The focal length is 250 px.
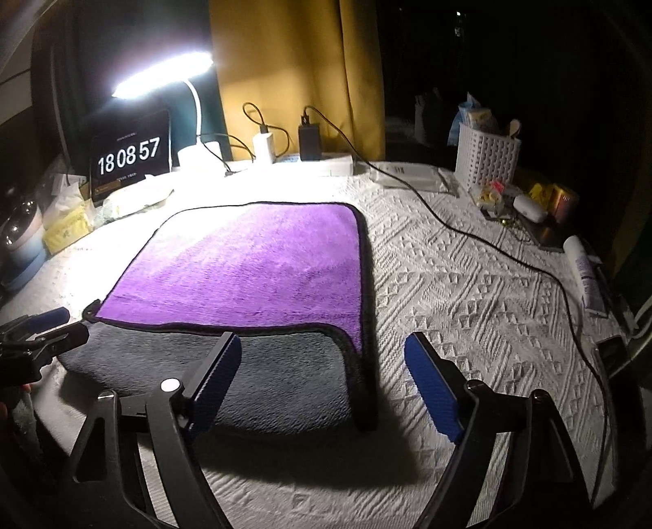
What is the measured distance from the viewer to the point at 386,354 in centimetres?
17.5

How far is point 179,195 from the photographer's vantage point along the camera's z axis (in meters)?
0.409

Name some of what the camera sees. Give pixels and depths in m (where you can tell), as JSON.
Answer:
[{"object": "black cable", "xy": [490, 244]}, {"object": "grey band", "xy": [261, 374]}, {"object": "white basket", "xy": [485, 157], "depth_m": 0.327}, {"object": "lit desk lamp", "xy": [163, 77], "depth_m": 0.230}]

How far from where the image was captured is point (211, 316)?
0.662ft

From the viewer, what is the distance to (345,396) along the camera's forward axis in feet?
0.400

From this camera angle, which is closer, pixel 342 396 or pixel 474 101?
pixel 342 396

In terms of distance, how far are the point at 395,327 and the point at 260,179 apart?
0.364 meters

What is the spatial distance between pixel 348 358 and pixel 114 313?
0.809ft

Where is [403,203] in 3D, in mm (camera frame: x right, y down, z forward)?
(117, -91, 347)

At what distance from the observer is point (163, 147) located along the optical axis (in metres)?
0.432

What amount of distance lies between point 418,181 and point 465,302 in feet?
0.791

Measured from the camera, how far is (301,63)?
13.40 inches

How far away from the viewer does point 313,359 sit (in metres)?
0.161

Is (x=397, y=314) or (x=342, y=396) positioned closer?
(x=342, y=396)

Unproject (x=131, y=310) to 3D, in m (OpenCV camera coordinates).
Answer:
(-0.201, 0.047, 0.203)

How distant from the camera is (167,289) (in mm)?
226

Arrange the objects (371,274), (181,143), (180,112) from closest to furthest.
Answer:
(371,274) → (180,112) → (181,143)

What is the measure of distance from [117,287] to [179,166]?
1.170ft
